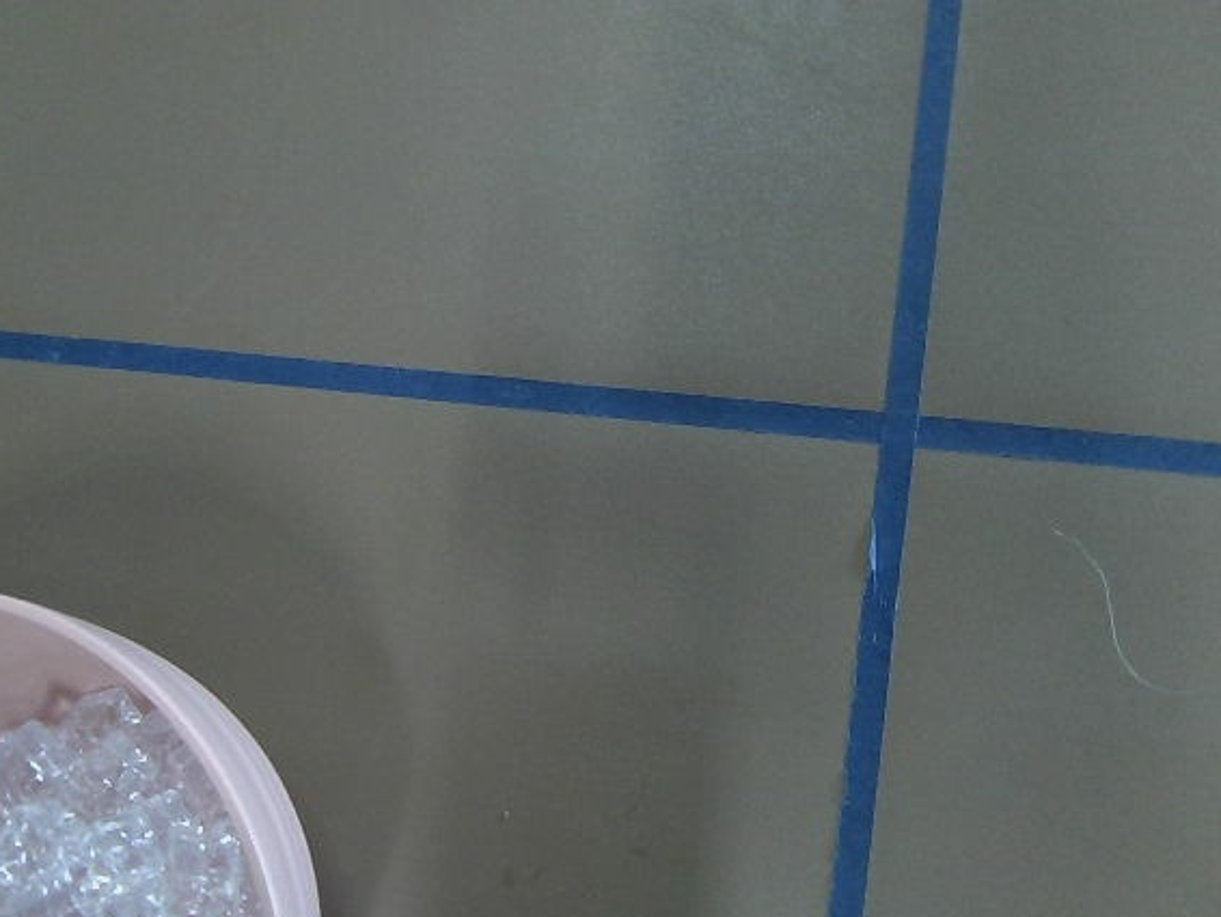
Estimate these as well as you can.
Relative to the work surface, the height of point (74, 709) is 1 inch.
